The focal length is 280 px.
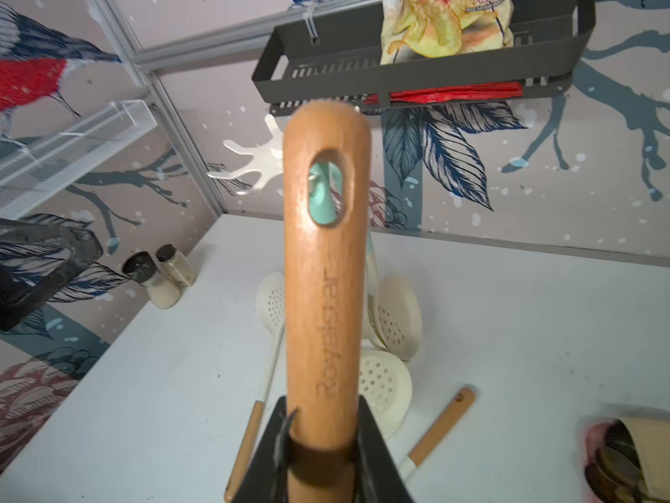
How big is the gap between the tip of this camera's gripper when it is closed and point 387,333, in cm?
28.1

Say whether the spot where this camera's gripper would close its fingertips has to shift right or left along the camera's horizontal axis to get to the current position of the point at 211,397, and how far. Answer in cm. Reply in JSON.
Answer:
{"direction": "left", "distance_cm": 21.9}

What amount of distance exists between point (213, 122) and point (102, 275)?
44.1 centimetres

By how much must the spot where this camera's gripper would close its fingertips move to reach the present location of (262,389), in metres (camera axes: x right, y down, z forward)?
(-0.122, 0.176, 0.394)

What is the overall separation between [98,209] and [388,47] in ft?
2.221

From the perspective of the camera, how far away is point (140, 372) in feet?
1.830

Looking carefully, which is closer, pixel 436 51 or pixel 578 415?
pixel 436 51

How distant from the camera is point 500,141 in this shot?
531mm

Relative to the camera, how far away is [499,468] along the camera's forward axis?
1.234 ft

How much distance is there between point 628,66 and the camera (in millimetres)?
415

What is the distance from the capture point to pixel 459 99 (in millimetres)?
353

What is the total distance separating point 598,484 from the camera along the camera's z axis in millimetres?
337

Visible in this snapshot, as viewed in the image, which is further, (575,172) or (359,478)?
(575,172)

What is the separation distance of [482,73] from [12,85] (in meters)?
0.754

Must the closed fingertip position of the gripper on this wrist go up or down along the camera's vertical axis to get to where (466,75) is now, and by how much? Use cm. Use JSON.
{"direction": "up", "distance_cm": 23.1}

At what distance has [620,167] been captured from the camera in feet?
1.627

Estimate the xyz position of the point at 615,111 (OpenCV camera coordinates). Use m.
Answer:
(0.421, -0.198, 0.452)

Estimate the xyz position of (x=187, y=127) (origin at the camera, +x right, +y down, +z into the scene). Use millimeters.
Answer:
(-406, -317, 743)

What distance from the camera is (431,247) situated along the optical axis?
2.073 ft

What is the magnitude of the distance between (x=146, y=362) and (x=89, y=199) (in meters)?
0.360

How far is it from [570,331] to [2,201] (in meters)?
0.923

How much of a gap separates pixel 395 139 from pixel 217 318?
52.6 cm

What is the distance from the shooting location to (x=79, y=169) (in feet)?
1.579

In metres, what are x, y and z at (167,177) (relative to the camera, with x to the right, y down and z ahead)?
(-0.467, -0.190, 0.751)

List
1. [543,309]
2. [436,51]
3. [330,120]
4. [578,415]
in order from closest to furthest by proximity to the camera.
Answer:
1. [330,120]
2. [436,51]
3. [578,415]
4. [543,309]

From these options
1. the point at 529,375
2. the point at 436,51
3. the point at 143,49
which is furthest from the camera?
the point at 143,49

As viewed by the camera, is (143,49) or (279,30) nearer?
(279,30)
